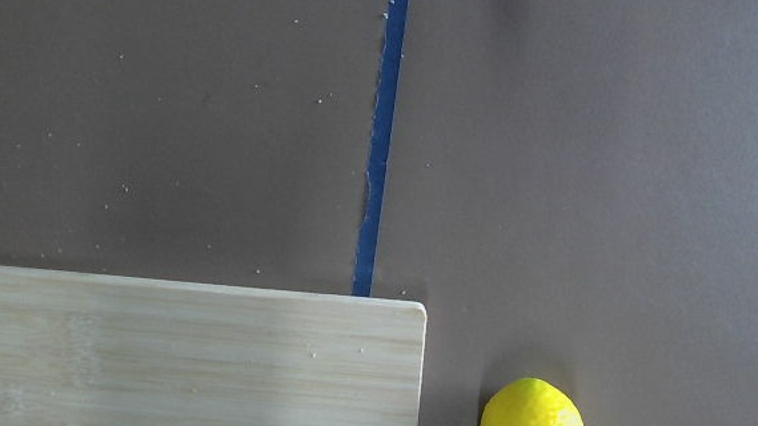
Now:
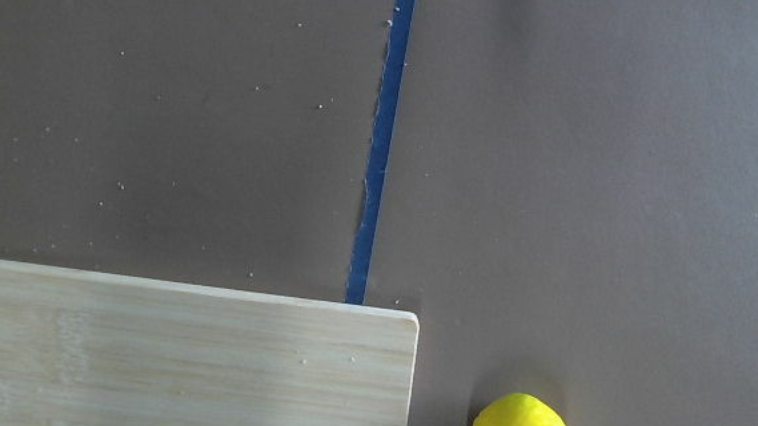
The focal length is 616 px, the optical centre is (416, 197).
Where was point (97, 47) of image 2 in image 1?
[96, 51]
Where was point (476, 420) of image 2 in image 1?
[487, 405]
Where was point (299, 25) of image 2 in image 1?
[295, 22]
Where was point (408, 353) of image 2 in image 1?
[417, 342]
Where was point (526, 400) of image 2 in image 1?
[536, 383]
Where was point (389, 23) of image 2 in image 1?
[385, 16]
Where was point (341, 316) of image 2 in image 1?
[349, 308]
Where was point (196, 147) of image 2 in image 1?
[198, 146]
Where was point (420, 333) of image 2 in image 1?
[428, 322]
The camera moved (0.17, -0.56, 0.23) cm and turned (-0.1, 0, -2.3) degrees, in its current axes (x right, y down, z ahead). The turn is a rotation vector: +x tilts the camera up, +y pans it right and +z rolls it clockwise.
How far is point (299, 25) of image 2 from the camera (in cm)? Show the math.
Match in image 1: (295, 22)
Lens distortion: small
Corrected for the turn = (295, 22) rotated by (0.1, 0, 2.3) degrees = (302, 16)
Disparity in y = 16 - 25 = -9 px, too small to triangulate
Depth by eye ~ 32.2 cm
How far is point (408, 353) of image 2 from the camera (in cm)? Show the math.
Match in image 1: (417, 342)
Lens distortion: small
Corrected for the turn = (417, 342) rotated by (0.1, 0, 2.3) degrees = (411, 341)
Disparity in y = 341 - 353 = -12 px
Pixels from centre = 341 - 197 = 144 px
Depth = (focal length * move down - pixels from centre * move ahead) / disparity = (616 * (-0.56) - 144 * 0.23) / (-12) = (-344.96 - 33.12) / (-12) = -378.08 / (-12) = 31.5 cm
